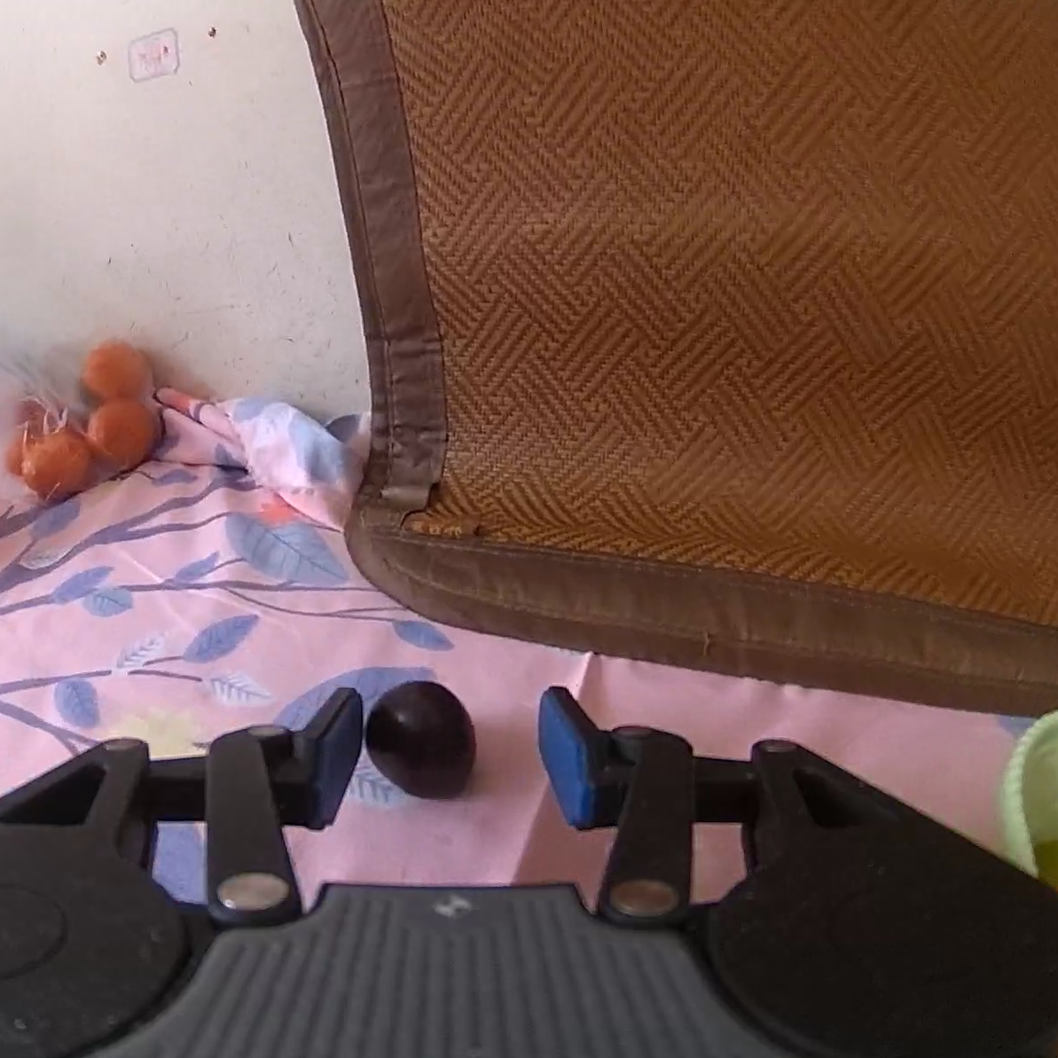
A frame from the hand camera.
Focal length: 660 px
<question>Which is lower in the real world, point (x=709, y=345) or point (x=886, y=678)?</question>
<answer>Point (x=886, y=678).</answer>
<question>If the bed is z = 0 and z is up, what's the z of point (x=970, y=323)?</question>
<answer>Approximately 108mm.</answer>
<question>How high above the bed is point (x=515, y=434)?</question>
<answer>Approximately 30mm.</answer>
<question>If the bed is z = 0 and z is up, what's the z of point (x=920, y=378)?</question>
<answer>Approximately 82mm.</answer>
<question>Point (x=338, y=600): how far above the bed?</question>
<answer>Approximately 0mm.</answer>
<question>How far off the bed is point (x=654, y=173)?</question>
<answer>Approximately 140mm.</answer>
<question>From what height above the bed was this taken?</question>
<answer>Approximately 140mm.</answer>
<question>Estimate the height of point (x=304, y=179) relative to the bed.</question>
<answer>Approximately 139mm.</answer>
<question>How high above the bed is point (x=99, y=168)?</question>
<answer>Approximately 166mm.</answer>
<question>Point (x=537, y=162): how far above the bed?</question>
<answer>Approximately 141mm.</answer>
